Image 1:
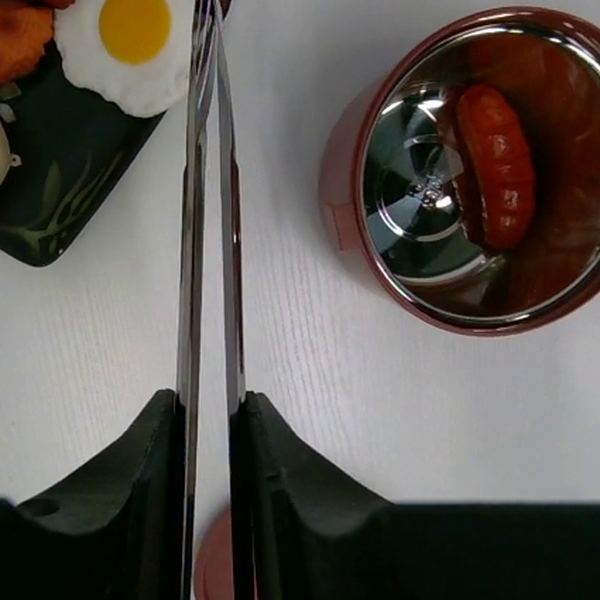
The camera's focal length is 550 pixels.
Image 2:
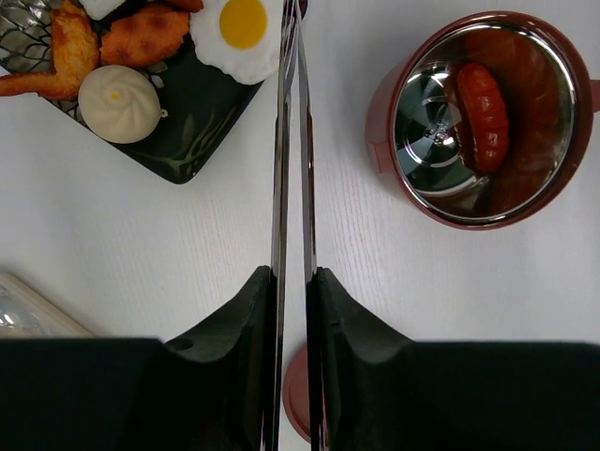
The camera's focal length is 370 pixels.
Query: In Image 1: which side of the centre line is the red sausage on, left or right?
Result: right
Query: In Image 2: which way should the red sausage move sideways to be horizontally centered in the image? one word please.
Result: left
